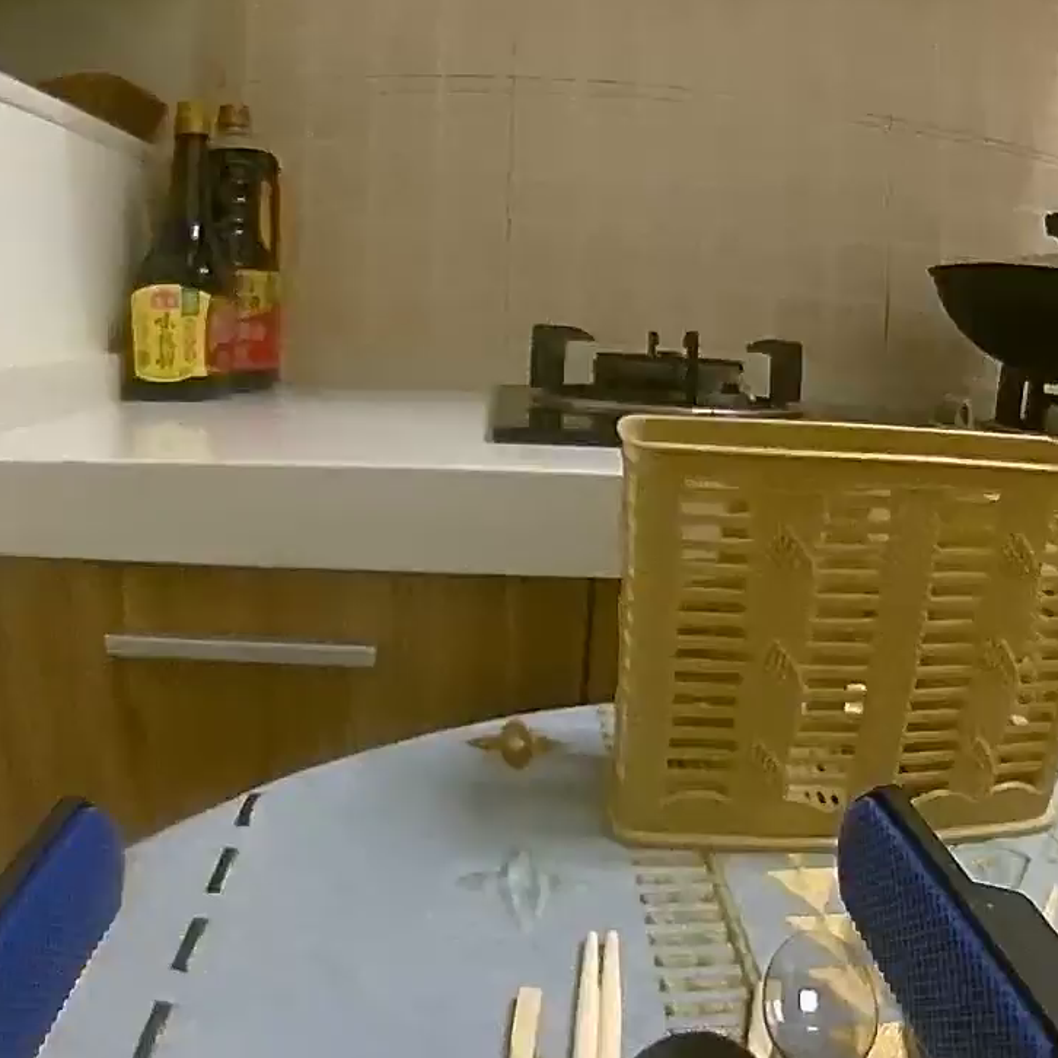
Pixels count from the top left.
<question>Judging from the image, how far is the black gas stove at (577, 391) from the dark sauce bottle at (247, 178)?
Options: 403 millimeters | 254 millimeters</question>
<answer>403 millimeters</answer>
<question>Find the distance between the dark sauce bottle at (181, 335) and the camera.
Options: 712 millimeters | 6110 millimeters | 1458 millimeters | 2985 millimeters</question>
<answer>712 millimeters</answer>
